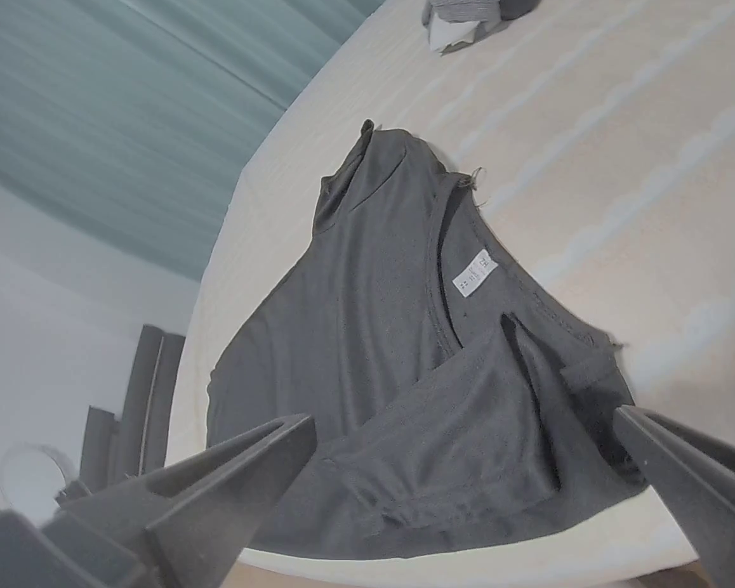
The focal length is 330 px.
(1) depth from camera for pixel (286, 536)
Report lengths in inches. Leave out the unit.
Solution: 11.5
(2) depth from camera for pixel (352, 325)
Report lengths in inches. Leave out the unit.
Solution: 11.8
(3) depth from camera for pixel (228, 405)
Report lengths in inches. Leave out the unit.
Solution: 20.6
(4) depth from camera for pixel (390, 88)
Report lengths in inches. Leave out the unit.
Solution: 18.4
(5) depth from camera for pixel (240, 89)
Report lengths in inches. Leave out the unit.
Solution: 58.6
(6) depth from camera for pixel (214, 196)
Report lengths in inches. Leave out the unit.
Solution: 81.7
